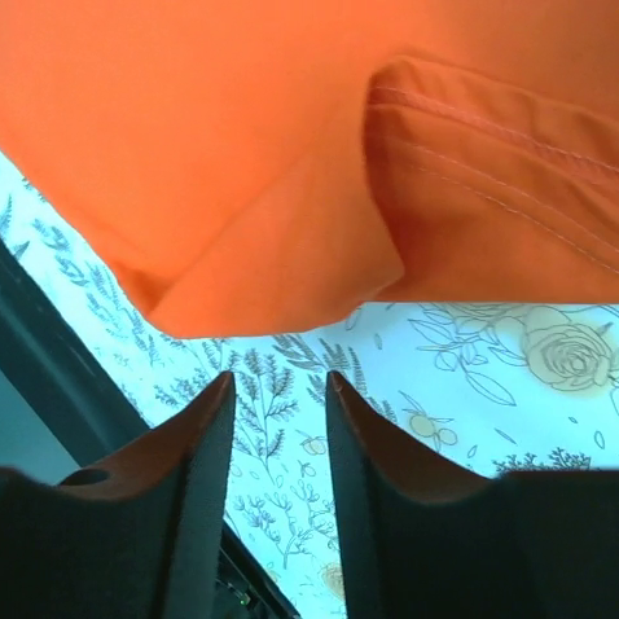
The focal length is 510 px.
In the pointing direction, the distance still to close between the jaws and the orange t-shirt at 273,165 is 9cm.
